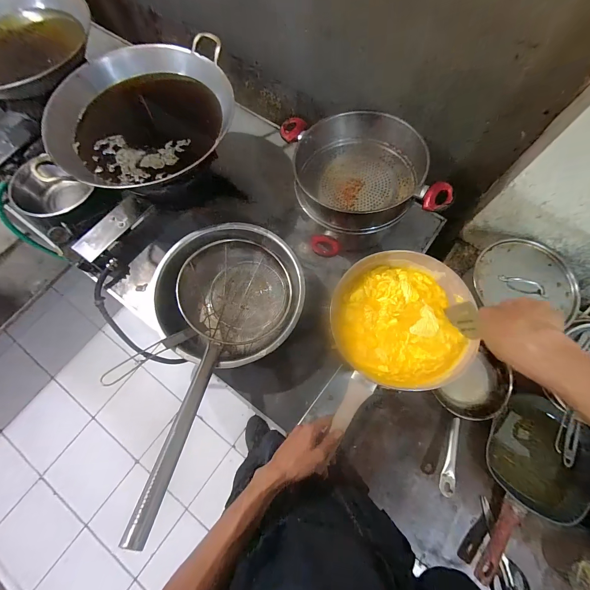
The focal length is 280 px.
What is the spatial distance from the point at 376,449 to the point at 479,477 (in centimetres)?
30.1

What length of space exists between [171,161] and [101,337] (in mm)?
1109

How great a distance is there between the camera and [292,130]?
30.49 inches

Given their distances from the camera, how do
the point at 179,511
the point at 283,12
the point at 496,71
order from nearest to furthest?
the point at 496,71
the point at 283,12
the point at 179,511

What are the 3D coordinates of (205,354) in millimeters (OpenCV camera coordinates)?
(-205, 138, 655)

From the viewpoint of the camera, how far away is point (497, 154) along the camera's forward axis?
744 mm

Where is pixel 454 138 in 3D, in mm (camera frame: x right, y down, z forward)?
(435, -426, 775)

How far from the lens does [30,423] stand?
1322 millimetres

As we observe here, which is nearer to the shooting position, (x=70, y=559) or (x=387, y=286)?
(x=387, y=286)

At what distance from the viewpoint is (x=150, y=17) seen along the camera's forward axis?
42.75 inches

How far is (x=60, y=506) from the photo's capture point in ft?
3.967

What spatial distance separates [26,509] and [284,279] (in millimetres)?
1499

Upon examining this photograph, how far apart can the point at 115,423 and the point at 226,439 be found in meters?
0.534

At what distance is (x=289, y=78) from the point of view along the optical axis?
103.8 centimetres

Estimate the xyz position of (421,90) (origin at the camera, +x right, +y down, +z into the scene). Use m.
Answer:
(0.333, -0.538, 0.750)

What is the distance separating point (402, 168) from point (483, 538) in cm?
93.4

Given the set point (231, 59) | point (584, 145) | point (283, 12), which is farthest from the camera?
point (231, 59)

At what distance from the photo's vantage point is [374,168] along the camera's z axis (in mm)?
818

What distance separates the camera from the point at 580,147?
0.538 meters

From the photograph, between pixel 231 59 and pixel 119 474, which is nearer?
pixel 231 59

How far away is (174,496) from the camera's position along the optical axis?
47.62 inches

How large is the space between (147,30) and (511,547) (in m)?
1.992

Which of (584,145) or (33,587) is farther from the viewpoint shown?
(33,587)
